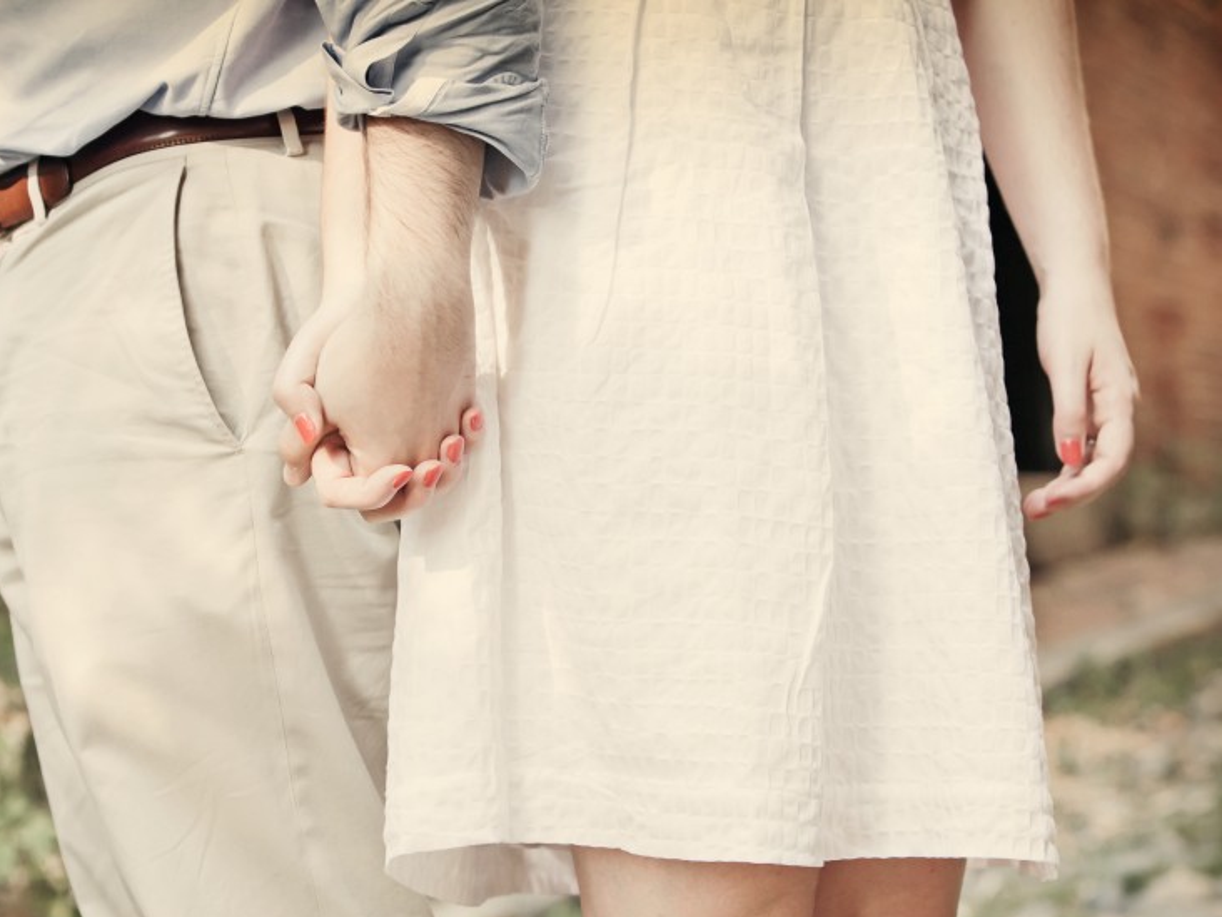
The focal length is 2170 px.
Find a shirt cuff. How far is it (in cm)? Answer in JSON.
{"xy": [446, 99], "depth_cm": 134.1}
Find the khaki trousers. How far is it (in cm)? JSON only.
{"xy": [206, 657], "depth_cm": 151.1}
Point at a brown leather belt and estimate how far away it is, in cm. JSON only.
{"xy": [106, 151], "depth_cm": 155.2}
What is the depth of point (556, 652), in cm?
140.3
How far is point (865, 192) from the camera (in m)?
1.470
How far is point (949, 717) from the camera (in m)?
1.438
